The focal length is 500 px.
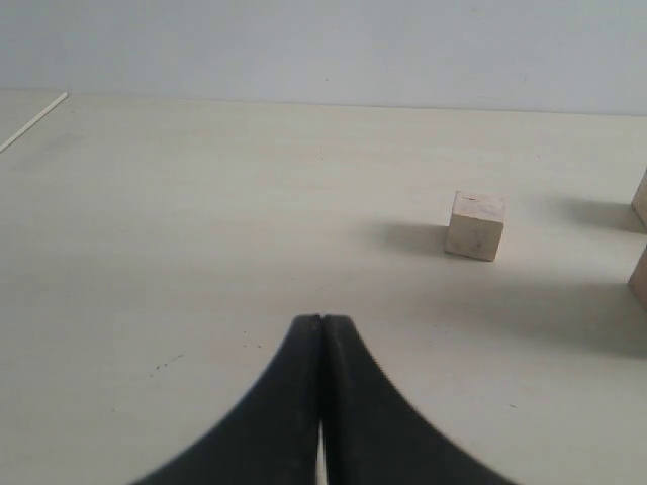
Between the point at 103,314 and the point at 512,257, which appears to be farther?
the point at 512,257

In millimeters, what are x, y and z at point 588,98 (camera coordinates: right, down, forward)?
(343, -156, 646)

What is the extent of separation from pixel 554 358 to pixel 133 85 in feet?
1.954

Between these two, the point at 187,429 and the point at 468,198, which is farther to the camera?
the point at 468,198

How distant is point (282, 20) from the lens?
611 millimetres

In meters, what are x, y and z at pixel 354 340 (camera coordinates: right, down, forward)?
(0.007, 0.025, 0.102)

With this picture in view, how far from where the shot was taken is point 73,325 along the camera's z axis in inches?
13.67

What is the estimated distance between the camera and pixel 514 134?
602 mm

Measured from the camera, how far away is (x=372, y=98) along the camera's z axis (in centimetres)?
66.2

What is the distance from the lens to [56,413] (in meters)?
0.293

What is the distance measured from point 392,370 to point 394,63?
1.417 feet

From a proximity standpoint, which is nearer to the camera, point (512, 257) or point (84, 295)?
point (84, 295)

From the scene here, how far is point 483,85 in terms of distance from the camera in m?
0.643

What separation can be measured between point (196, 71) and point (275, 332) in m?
0.434

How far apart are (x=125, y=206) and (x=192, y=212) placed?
0.209 feet

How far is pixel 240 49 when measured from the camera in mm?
634

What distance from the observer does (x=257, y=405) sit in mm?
78

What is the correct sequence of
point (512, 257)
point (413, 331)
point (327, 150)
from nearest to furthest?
point (413, 331), point (512, 257), point (327, 150)

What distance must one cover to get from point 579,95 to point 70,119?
0.639 meters

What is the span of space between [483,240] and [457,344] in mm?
99

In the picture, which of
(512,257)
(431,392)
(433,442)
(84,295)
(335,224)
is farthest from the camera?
(335,224)

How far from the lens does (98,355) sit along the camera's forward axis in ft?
1.075

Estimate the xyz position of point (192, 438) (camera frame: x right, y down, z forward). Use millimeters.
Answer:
(-73, 123, 282)
